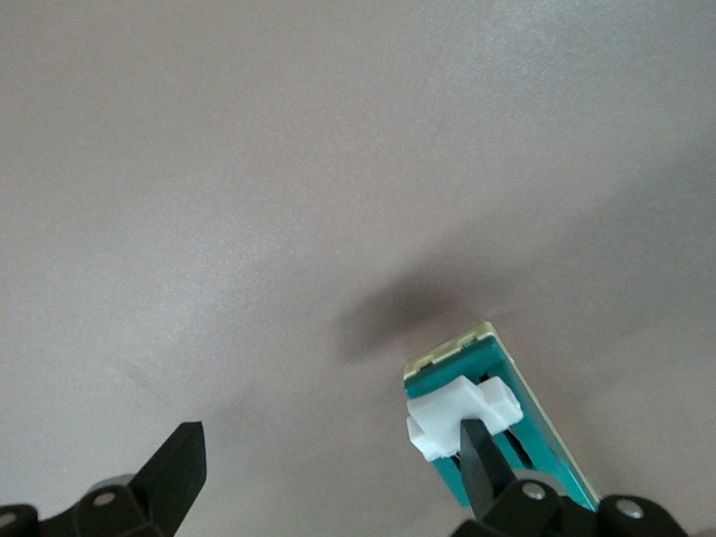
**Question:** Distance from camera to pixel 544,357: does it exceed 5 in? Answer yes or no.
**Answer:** yes

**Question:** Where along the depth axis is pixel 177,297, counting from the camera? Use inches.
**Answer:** 8.6 in.

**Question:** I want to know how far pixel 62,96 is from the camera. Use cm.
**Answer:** I'd estimate 20.8 cm.

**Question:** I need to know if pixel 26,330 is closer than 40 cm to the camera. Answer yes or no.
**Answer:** yes

